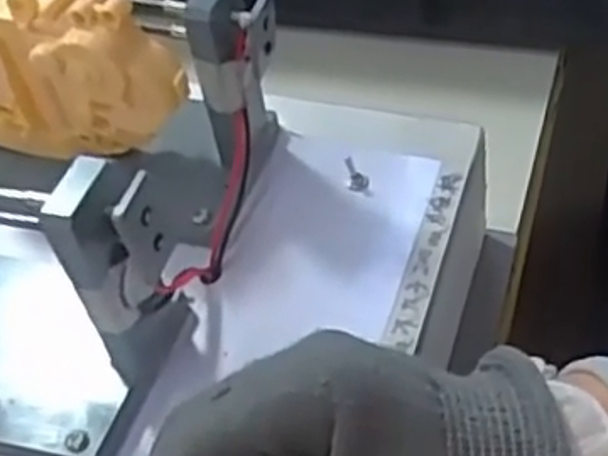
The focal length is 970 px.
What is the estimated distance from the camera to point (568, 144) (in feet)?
2.99

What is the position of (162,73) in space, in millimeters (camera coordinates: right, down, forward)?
(-49, -56, 363)

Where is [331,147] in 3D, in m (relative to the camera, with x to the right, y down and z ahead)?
(0.013, -0.033, 0.407)

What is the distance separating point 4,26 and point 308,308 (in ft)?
0.48

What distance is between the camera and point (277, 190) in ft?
1.32

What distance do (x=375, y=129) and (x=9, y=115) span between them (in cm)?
14.2

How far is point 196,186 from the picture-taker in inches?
15.40

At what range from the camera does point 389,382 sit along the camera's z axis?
263 mm

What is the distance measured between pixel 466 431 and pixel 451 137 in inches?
6.78

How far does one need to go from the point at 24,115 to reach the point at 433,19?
0.803 feet

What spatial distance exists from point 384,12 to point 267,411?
350mm

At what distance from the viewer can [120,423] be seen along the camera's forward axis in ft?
1.08

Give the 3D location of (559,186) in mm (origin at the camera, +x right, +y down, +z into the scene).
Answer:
(258, -42, 953)

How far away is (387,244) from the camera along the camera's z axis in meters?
0.37

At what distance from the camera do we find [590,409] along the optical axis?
276 millimetres

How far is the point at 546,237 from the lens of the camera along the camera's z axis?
990mm

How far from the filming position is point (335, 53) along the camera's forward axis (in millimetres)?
560
